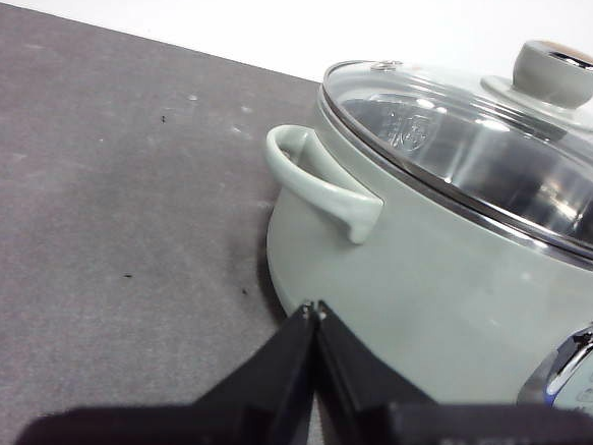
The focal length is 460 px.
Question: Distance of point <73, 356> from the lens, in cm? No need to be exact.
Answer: 25 centimeters

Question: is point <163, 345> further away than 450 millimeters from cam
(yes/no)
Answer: No

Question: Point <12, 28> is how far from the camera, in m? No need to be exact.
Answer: 0.58 meters

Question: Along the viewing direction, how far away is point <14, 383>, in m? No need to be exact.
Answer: 0.23 meters

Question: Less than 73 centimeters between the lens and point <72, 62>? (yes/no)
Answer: Yes

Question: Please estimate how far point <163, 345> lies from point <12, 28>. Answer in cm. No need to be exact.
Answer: 52 centimeters

